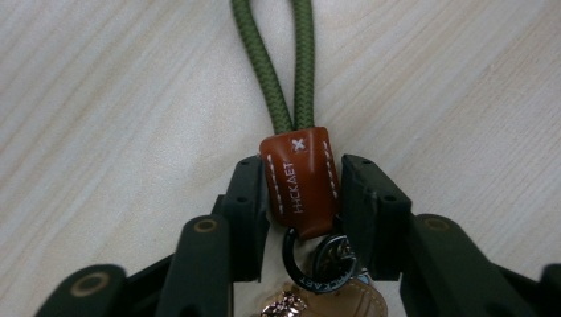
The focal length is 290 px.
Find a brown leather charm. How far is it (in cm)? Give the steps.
Position in the image: (297, 155)
Edges: (292, 133), (313, 236)
Size in the image = √((313 - 292)² + (236 - 133)²) = 105 px
Actual size ≈ 3.3 cm
Depth = focal length · actual size / size in the image = 290 · 3.3 / 105 = 9.1 cm
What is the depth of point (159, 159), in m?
0.112
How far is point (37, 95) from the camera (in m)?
0.111
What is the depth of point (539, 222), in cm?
11.1
